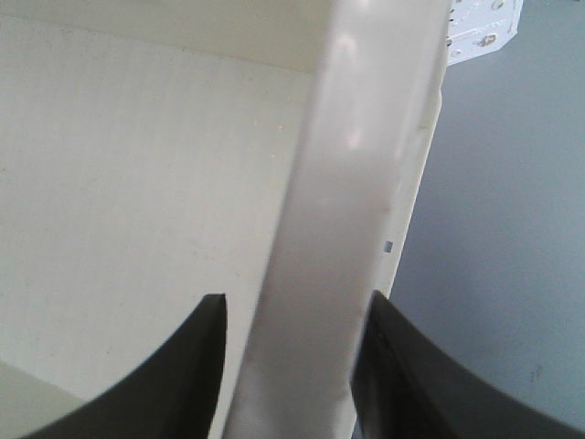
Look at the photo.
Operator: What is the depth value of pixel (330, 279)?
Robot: 3.3 inches
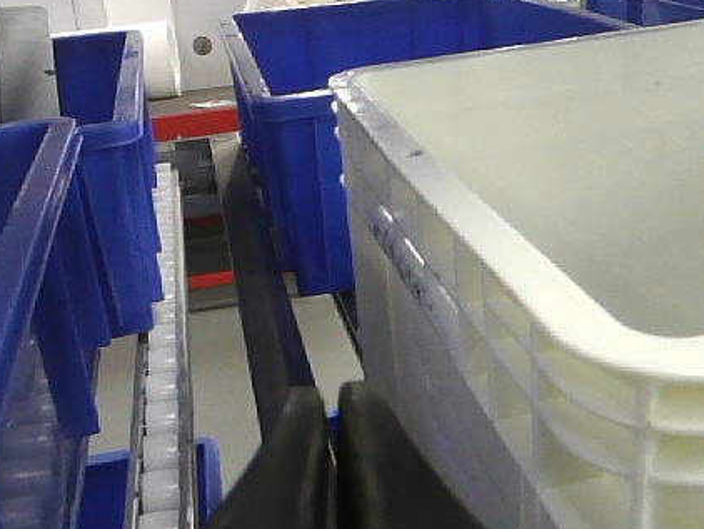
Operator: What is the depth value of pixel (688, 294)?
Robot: 19.1 inches
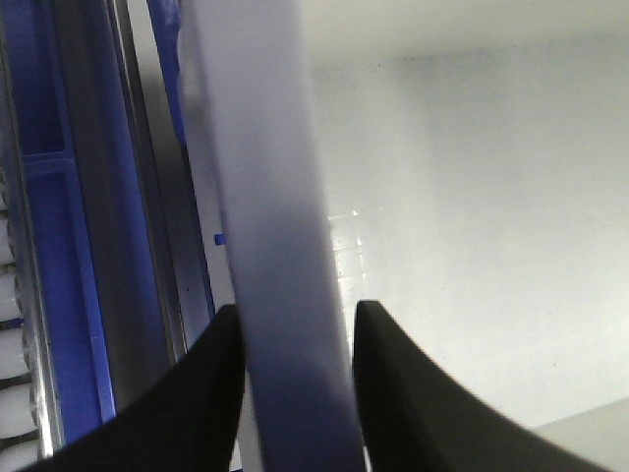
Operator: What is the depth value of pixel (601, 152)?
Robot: 13.4 inches
